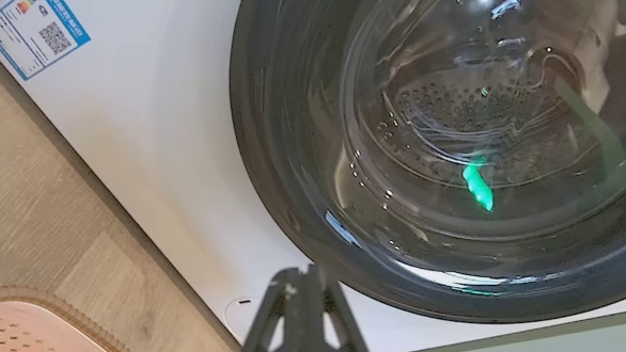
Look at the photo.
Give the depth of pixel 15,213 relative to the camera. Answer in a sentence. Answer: It's about 557 mm away.
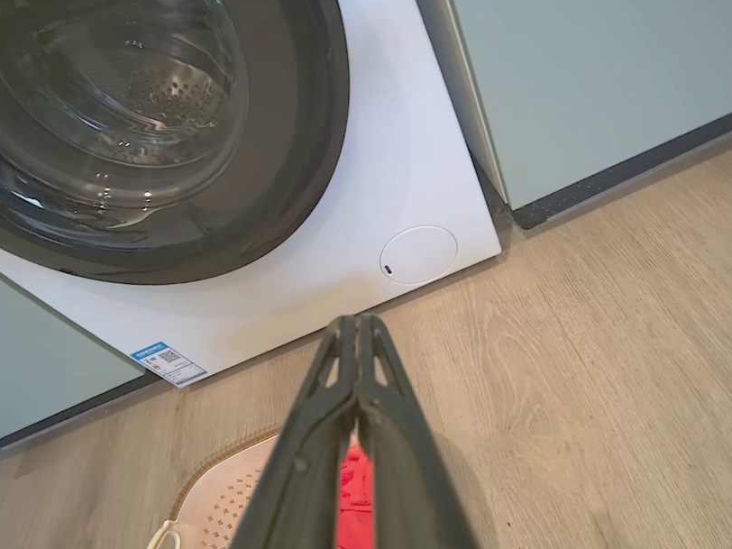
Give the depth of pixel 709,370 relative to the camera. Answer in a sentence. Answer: It's about 482 mm away.
